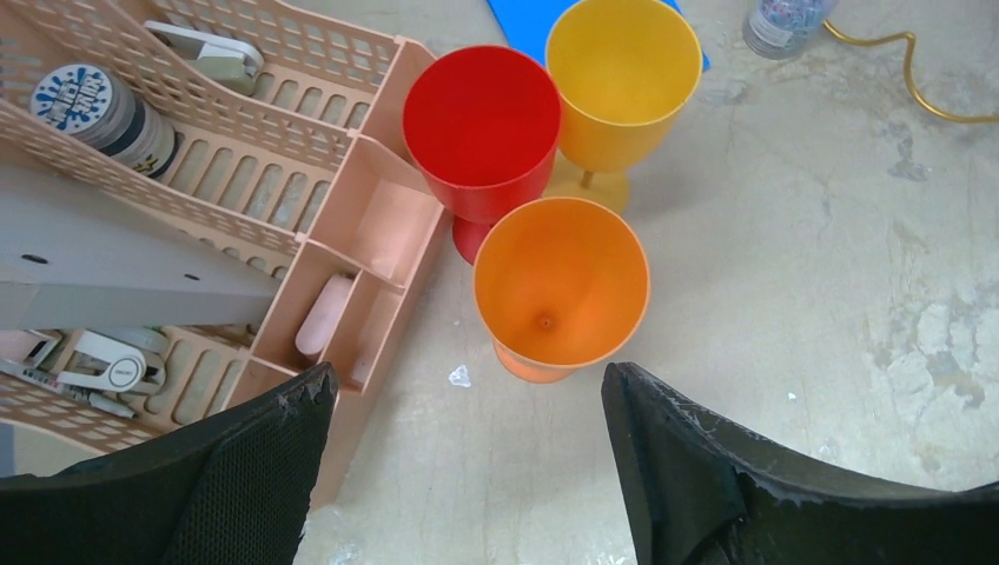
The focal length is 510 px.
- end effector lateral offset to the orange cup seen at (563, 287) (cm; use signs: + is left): -4.4
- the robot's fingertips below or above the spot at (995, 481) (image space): above
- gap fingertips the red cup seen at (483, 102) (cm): 18.9
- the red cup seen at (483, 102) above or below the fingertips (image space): above
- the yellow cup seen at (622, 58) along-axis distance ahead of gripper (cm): 23.2
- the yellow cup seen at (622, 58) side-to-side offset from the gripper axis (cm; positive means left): -7.9
